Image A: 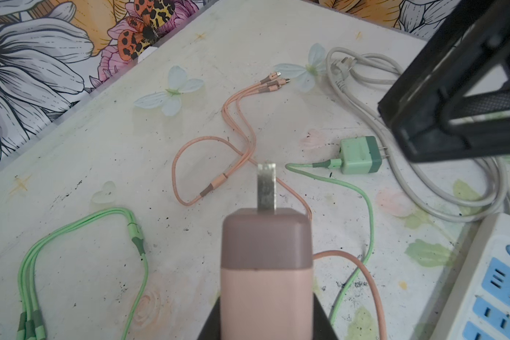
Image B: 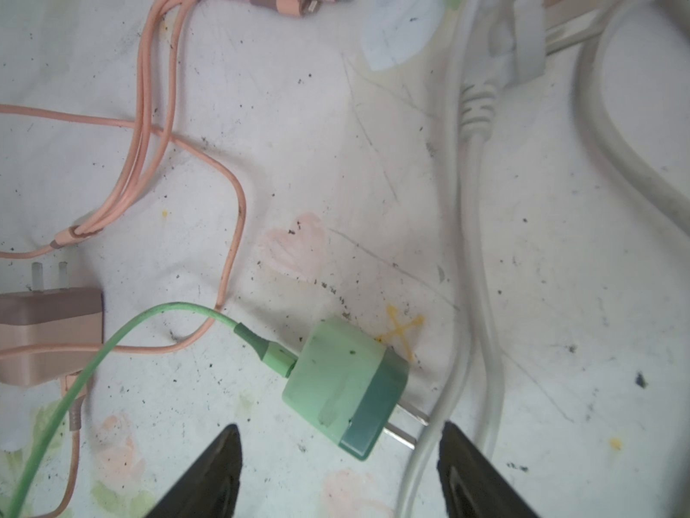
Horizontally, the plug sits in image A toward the right.
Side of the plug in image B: left.
